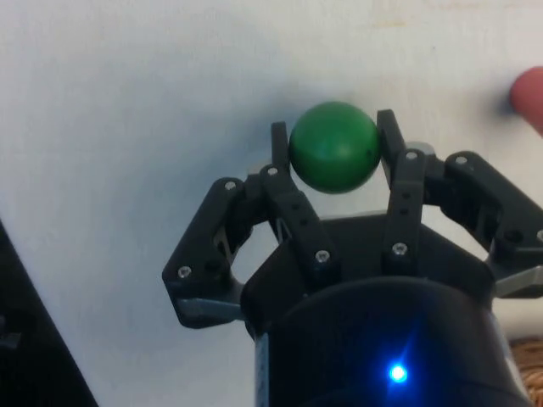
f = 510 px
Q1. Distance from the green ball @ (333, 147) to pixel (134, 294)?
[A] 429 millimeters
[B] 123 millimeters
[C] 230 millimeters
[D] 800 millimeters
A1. [C] 230 millimeters

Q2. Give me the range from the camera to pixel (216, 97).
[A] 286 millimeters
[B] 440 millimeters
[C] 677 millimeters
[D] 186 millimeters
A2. [A] 286 millimeters

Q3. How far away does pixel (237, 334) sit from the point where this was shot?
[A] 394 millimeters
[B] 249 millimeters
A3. [A] 394 millimeters

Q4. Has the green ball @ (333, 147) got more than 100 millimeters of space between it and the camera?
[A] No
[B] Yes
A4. [B] Yes

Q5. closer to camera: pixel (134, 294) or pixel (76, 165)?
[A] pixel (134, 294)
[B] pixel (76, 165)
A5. [B] pixel (76, 165)

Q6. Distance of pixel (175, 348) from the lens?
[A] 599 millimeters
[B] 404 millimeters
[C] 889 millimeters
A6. [B] 404 millimeters

